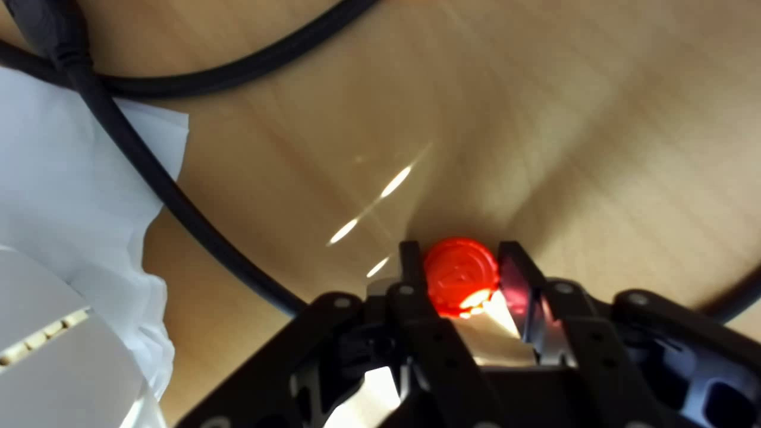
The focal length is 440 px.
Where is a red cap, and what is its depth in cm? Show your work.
Pixel: (461, 263)
Edge pixels: (456, 238), (468, 315)
Span in pixels = √((468 - 456)² + (315 - 238)²) = 78 px
Actual span ≈ 2.9 cm
Distance = focal length · actual span / span in pixels = 440 · 2.9 / 78 = 16.4 cm
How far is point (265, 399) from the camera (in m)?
0.09
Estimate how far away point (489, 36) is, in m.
0.15
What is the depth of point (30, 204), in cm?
14.5
